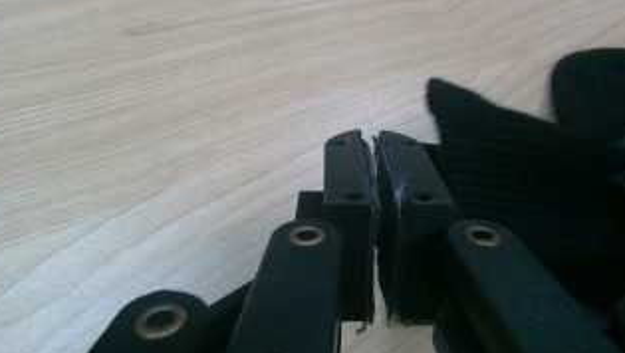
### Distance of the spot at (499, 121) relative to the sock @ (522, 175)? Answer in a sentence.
It's about 1.6 cm.

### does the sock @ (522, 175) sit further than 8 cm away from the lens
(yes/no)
Yes

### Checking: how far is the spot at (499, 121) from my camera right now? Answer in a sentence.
The spot at (499, 121) sits about 11.3 cm away.

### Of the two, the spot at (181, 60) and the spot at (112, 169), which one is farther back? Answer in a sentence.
The spot at (181, 60) is the farther one.

